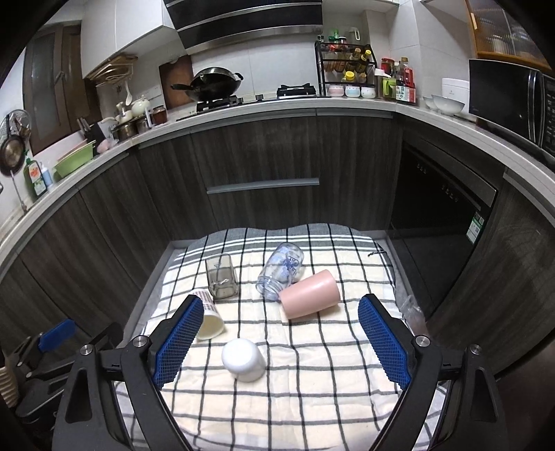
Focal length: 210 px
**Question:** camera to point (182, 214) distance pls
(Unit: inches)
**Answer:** 47.1 in.

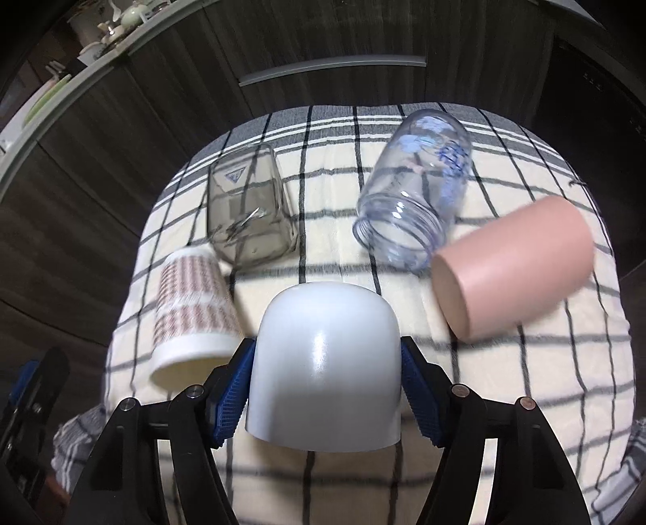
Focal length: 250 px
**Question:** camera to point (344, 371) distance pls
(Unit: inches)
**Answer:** 3.2 in.

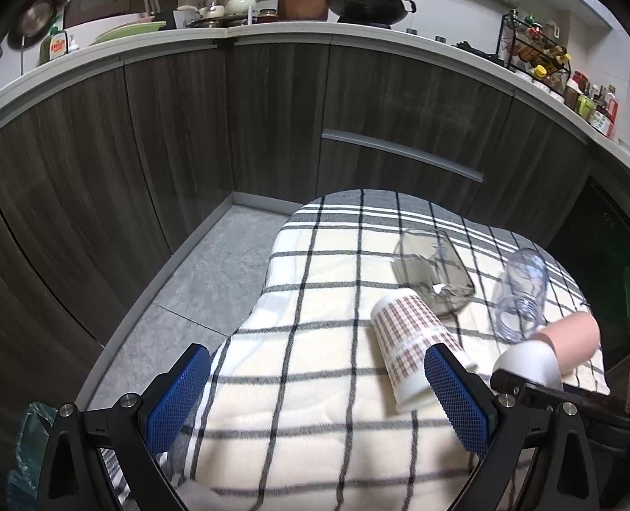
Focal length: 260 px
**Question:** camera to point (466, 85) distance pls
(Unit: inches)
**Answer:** 22.6 in.

